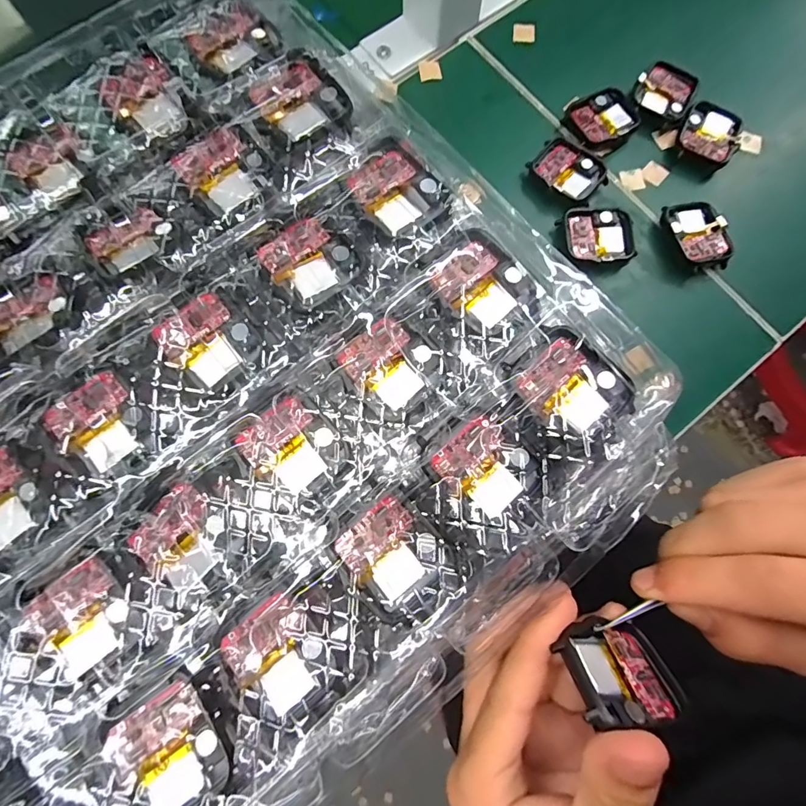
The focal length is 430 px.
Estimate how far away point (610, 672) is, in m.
0.160
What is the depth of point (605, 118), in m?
0.284
